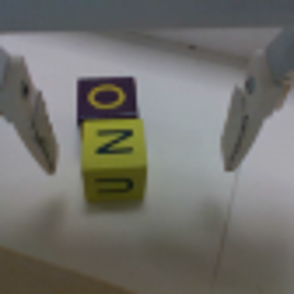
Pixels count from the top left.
Is the breadth of the yellow block smaller than 1.6 centimetres? Answer yes or no. -> No.
What's the distance to the yellow block from the camera position? A rough figure will do. -> 19 centimetres.
